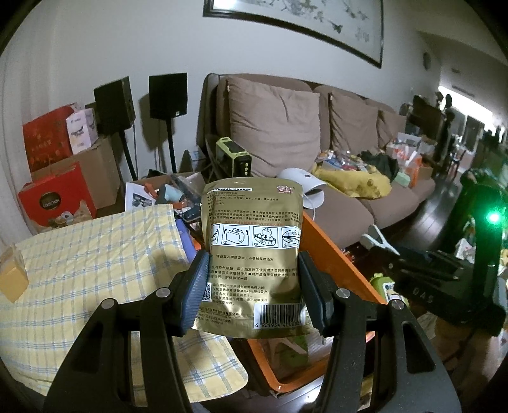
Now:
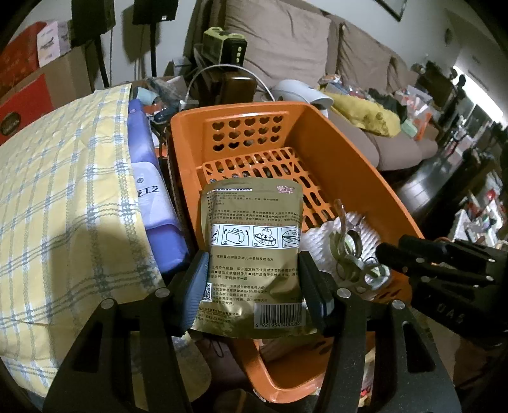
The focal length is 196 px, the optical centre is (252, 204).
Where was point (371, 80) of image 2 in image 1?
[363, 140]
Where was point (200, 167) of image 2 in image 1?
hidden
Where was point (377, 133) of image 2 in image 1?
[370, 198]
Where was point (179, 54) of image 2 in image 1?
[192, 142]
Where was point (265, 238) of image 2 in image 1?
moved
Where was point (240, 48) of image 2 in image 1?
[247, 164]
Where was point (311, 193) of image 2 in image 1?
hidden
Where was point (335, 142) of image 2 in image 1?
[319, 240]
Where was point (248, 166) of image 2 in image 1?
hidden
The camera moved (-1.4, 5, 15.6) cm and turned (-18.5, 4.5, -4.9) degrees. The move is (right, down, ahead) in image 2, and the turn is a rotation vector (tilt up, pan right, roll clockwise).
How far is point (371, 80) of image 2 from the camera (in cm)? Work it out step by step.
In image 1: (363, 140)
Lens distortion: too large to triangulate
Depth ≈ 88.2 cm
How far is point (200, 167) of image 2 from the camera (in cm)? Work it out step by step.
In image 1: hidden, so can't triangulate
Depth ≈ 29.9 cm
